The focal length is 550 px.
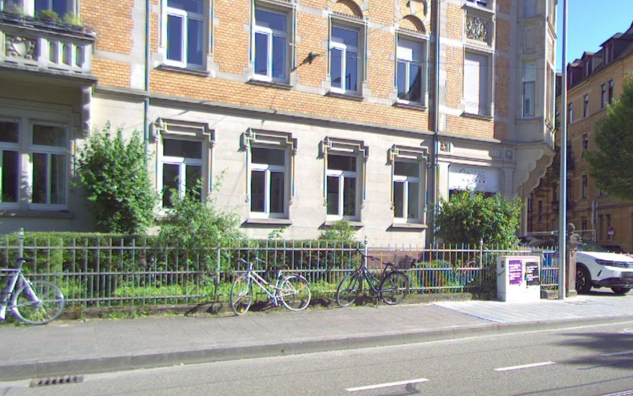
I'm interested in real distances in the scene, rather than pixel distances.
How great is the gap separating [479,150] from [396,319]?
12315mm

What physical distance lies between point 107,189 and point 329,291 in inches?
244

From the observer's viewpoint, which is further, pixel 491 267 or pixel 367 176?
pixel 367 176

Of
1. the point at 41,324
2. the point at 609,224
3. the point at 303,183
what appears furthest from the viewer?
the point at 609,224

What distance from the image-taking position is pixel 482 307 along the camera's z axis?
10.7m

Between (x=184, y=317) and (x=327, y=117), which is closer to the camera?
(x=184, y=317)

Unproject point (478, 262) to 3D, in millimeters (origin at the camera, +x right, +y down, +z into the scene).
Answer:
(3861, 1475, 12670)

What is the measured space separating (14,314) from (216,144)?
8306 mm

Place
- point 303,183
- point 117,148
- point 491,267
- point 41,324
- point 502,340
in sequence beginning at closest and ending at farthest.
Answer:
1. point 502,340
2. point 41,324
3. point 491,267
4. point 117,148
5. point 303,183

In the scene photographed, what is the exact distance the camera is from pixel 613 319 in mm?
10081

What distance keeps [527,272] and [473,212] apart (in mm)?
3168

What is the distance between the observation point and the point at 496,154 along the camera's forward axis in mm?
20295

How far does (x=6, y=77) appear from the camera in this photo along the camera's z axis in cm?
1466

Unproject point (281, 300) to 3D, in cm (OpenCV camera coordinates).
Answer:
(-66, 188, 1060)

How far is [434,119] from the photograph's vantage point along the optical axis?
63.3 ft

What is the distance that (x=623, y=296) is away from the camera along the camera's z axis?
1293 cm

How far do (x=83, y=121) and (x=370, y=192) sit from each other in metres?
8.48

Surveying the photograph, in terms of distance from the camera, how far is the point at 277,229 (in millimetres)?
17095

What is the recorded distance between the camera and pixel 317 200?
17.6 m

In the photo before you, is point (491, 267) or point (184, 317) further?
point (491, 267)

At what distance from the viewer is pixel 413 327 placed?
882cm

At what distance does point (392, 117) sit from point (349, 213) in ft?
11.4

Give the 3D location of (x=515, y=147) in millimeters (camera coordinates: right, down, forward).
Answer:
(7712, -1905, 20600)
